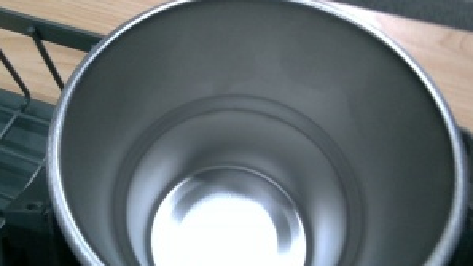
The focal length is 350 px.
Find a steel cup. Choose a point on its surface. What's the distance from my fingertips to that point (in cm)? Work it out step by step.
Where the fingertips would meet: pixel (235, 160), depth ~ 11.2 cm
Steel cup: pixel (254, 180), depth ~ 12.0 cm
Forward = object depth - fingertip depth = 12.0 - 11.2 = 0.8 cm
Right of the fingertips ~ 0.7 cm
Down from the fingertips ~ 0.8 cm
Distance = sqrt(forward**2 + right**2 + down**2) = sqrt(0.8**2 + 0.7**2 + 0.8**2) = 1.3 cm
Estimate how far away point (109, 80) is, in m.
0.07
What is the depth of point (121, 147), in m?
0.09
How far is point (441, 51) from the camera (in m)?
0.26
